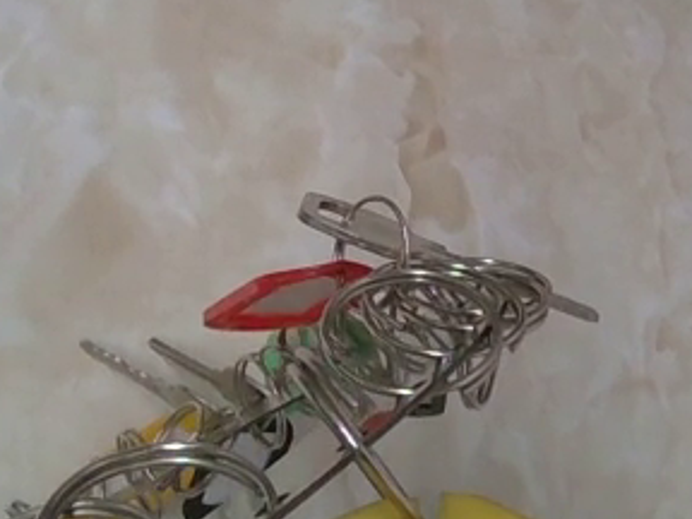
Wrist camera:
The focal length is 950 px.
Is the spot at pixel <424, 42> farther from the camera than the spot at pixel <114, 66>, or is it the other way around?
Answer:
The spot at pixel <424, 42>.
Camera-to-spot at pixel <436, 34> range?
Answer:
About 35 centimeters.
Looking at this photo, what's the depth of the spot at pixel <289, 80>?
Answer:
About 32 centimeters.
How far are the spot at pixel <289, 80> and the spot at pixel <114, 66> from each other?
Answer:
About 6 centimeters.
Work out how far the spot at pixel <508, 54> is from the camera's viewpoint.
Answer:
About 36 centimeters.
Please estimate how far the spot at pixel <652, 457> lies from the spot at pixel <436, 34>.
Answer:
About 17 centimeters.
